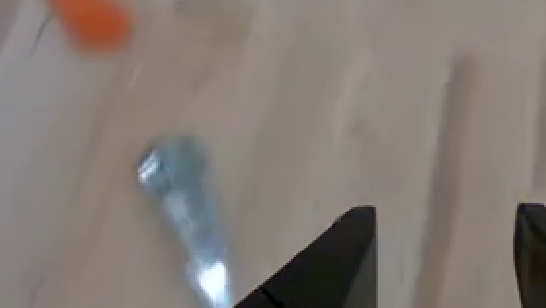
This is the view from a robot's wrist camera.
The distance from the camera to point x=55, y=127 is 26.1cm.
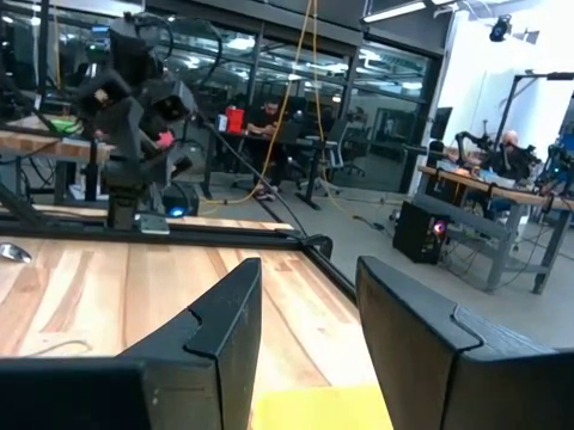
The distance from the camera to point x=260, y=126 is 466.3cm.
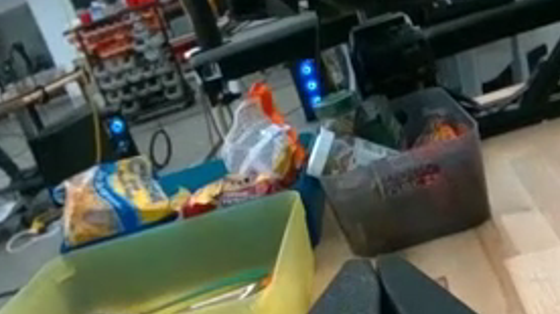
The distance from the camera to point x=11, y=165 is 477.2cm.
